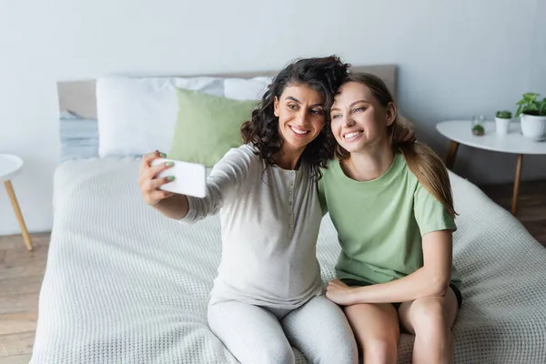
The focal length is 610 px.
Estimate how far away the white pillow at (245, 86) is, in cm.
268.2
